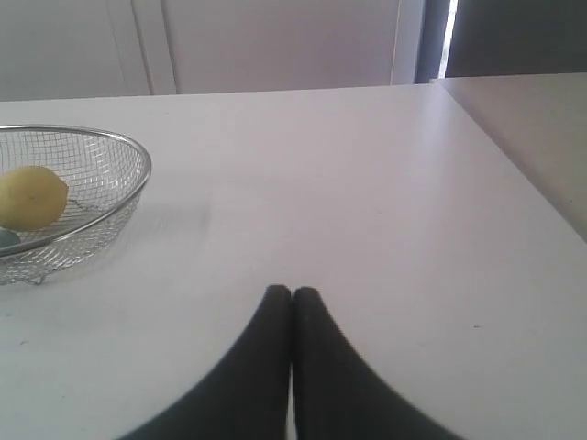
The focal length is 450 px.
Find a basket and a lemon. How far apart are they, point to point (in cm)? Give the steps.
Basket: at (105, 167), depth ≈ 47.2 cm
Lemon: at (33, 194), depth ≈ 40.5 cm
Gap in the image plane ≈ 4.6 cm
Depth gap = 47.2 - 40.5 = 6.7 cm
Distance = sqrt(gap in the image plane^2 + depth gap^2) = sqrt(4.6^2 + 6.7^2) = 8.1 cm
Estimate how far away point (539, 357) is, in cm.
28.8
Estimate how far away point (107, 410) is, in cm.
27.7
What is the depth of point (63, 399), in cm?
28.4
